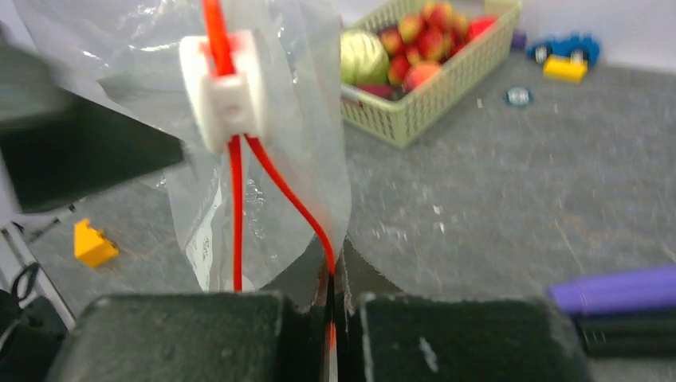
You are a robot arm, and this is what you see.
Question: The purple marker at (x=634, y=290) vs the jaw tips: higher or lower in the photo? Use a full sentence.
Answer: In the photo, the purple marker at (x=634, y=290) appears lower than the jaw tips.

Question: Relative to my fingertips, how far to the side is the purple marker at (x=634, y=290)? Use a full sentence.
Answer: With respect to the gripper tips, the lateral displacement of the purple marker at (x=634, y=290) is 246 mm right.

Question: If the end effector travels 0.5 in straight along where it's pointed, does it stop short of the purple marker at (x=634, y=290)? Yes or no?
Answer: yes

